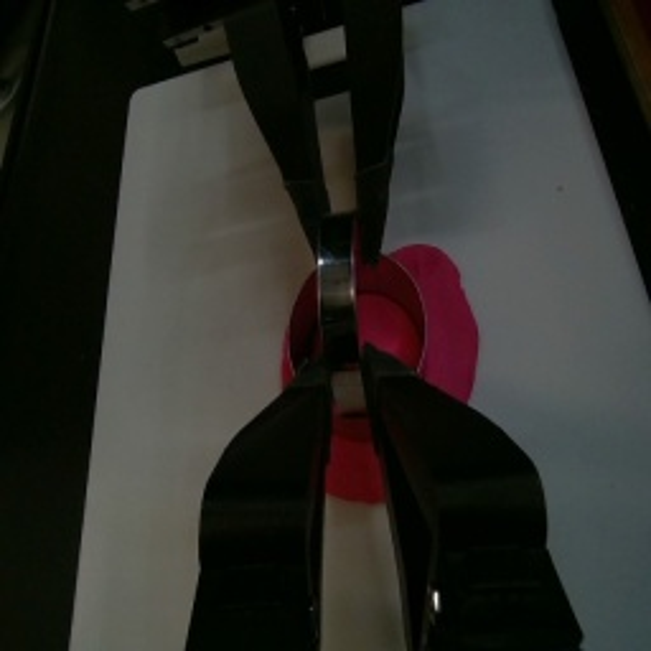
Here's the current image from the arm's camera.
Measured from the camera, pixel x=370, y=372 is 4.9 inches away.
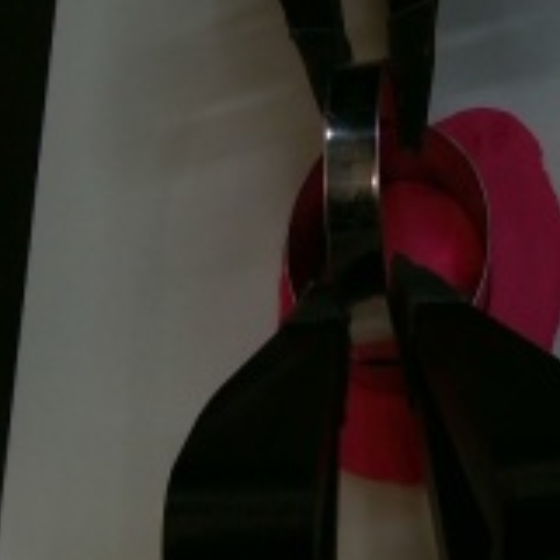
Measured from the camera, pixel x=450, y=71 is 6.6 inches away.
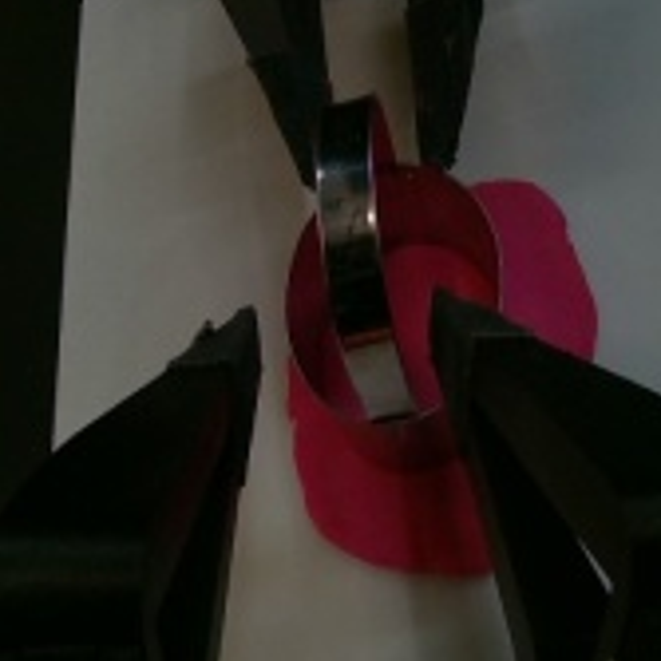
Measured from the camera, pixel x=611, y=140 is 7.7 inches away.
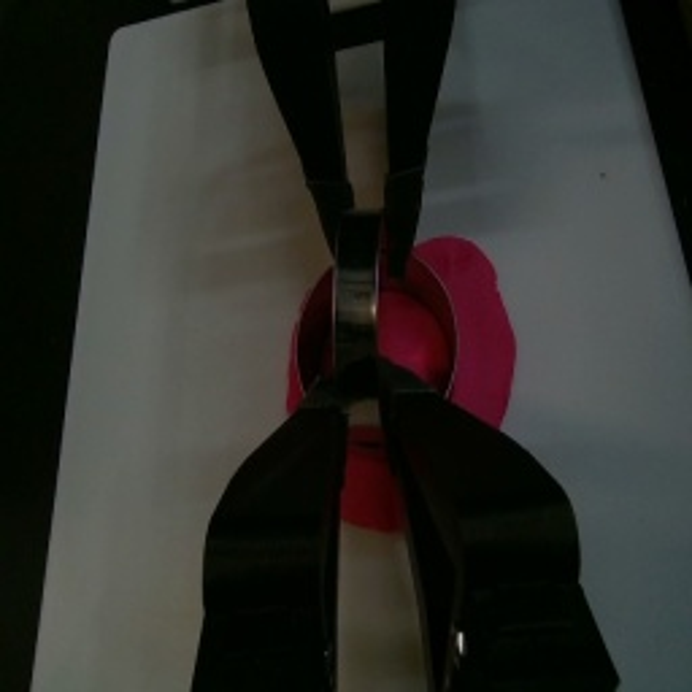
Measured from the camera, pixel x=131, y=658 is 6.0 inches away.
